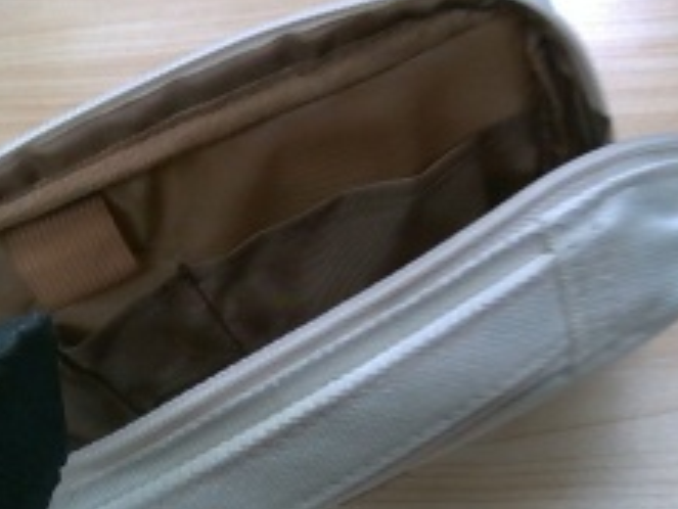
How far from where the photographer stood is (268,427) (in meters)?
0.131

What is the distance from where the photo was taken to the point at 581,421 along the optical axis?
19.6 cm

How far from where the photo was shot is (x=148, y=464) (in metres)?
0.129

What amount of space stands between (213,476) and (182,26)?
25.5 centimetres

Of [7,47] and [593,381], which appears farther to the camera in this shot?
[7,47]

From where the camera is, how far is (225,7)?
328mm

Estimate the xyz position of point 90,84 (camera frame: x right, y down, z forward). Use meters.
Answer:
(-0.117, -0.080, 0.318)

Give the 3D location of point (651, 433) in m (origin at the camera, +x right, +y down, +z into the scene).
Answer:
(0.091, 0.052, 0.191)

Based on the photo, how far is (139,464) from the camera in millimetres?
128

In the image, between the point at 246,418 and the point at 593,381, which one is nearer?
the point at 246,418

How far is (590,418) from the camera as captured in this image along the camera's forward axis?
19.6cm

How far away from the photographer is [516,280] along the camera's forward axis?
13.7cm

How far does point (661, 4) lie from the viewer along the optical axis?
0.275 metres

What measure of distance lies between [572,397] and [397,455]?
84 millimetres

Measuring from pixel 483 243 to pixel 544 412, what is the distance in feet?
0.288

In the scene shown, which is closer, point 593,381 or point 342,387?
point 342,387

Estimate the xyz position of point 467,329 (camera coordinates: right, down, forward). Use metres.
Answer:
(0.026, 0.015, 0.136)

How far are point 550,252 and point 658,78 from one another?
0.156 meters

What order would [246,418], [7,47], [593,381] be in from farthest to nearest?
[7,47]
[593,381]
[246,418]

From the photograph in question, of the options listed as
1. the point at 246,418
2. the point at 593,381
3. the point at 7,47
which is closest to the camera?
the point at 246,418

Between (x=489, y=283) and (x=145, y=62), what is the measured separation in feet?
0.784

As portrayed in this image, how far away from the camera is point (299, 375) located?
0.131 metres
